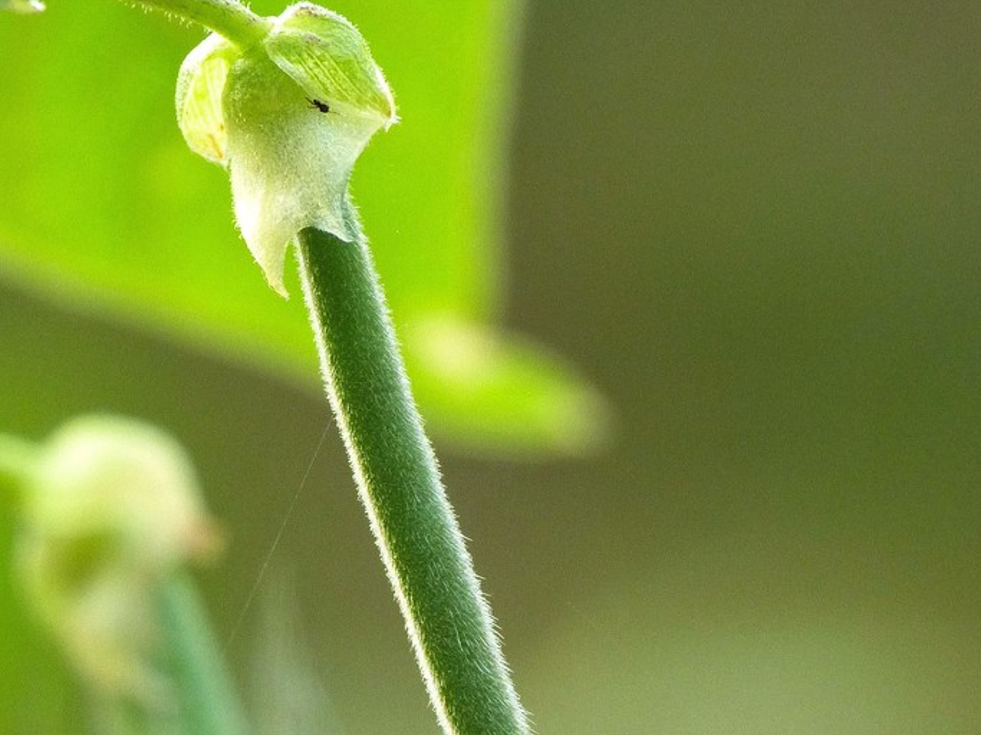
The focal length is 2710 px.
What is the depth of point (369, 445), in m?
0.110
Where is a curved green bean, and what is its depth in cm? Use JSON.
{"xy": [470, 638], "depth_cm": 11.1}
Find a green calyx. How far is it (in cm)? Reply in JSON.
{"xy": [287, 124], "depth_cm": 11.8}
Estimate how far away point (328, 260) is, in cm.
11.2
